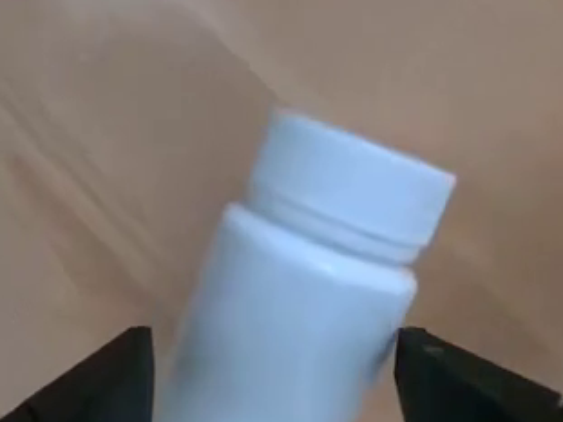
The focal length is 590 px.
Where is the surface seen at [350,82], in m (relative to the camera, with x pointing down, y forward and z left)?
(-0.028, 0.134, -0.015)

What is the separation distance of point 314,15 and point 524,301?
3.00 inches

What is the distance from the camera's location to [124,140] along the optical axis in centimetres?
15.6

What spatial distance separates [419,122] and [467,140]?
1.1 centimetres

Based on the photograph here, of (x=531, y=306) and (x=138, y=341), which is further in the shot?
(x=531, y=306)

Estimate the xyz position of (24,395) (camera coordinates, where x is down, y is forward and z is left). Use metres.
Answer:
(0.057, 0.171, 0.079)

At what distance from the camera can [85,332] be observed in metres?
0.162

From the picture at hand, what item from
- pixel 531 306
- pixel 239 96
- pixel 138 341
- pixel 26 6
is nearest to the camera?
pixel 138 341

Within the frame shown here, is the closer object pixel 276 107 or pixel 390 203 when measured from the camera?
pixel 390 203

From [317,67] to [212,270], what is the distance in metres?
0.057

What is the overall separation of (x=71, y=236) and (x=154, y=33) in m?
0.060

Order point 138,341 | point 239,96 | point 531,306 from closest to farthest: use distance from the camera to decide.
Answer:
1. point 138,341
2. point 531,306
3. point 239,96

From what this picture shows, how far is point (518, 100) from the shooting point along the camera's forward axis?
0.400ft

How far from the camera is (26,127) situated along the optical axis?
16.8 cm

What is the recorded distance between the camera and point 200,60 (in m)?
0.147

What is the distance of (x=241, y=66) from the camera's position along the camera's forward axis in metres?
0.143

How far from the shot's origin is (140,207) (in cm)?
15.4

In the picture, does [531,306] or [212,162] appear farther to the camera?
[212,162]

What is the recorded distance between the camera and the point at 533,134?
0.121 m

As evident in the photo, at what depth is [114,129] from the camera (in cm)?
15.7

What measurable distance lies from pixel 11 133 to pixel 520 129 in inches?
5.38

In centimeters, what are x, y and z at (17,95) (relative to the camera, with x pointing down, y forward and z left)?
(-3.4, 17.0, 7.8)
